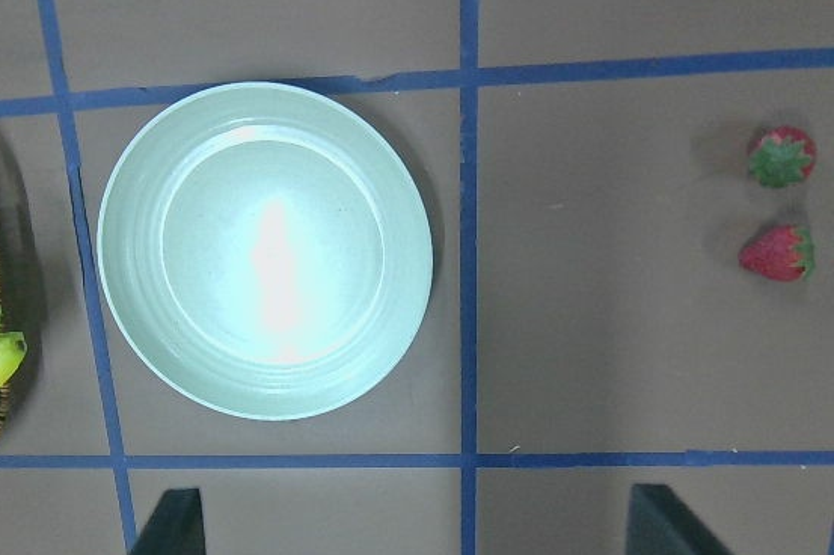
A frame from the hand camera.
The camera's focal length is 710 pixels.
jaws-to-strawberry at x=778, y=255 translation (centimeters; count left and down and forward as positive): (-20.9, -3.2, 23.9)
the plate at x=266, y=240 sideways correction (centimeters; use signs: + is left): 7.6
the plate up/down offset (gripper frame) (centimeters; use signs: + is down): -3.6
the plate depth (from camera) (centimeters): 42.5
